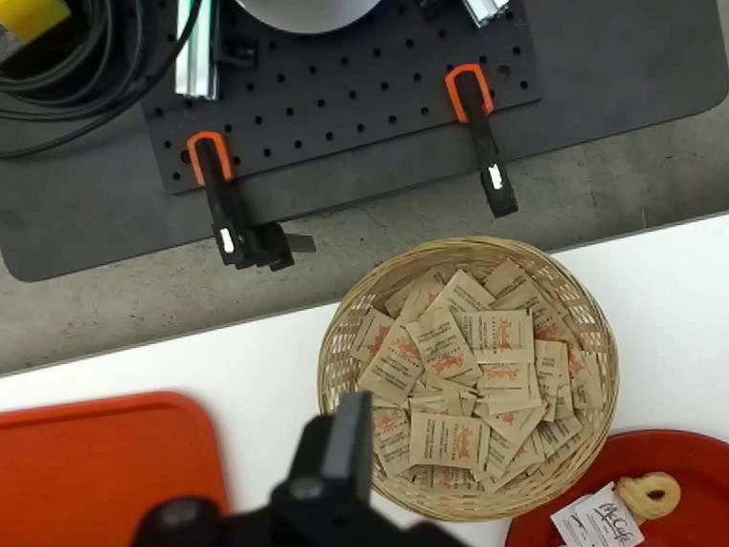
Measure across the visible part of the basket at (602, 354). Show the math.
True size ≈ 22.2 cm
Opposite edges: (393, 258), (552, 498)
Size in pixels = √((552 − 393)² + (498 − 258)²) = 288 px
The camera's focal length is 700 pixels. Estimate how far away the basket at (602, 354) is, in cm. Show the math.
Depth = focal length × true size ÷ size in pixels = 700 × 22.2 ÷ 288 = 54.0 cm
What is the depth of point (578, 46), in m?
0.51
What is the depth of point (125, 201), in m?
0.59
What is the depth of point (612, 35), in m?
0.51
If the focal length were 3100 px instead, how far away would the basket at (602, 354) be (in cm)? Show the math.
Depth = focal length × true size ÷ size in pixels = 3100 × 22.2 ÷ 288 = 239.0 cm
